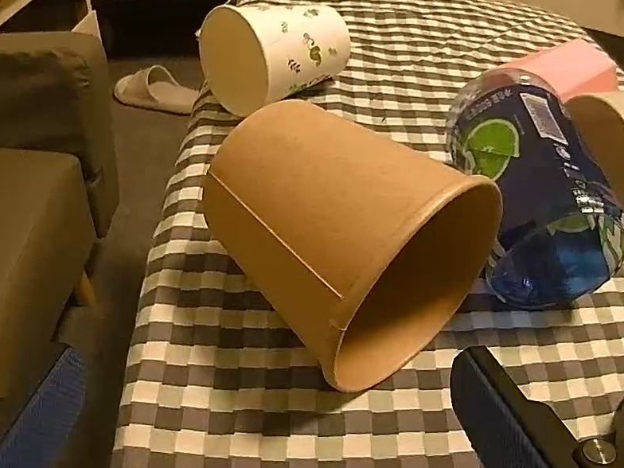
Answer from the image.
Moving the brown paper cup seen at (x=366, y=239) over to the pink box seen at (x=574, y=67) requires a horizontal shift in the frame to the right.
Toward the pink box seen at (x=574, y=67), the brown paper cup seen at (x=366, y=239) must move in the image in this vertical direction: up.
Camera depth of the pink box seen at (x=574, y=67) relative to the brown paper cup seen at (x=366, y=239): farther.
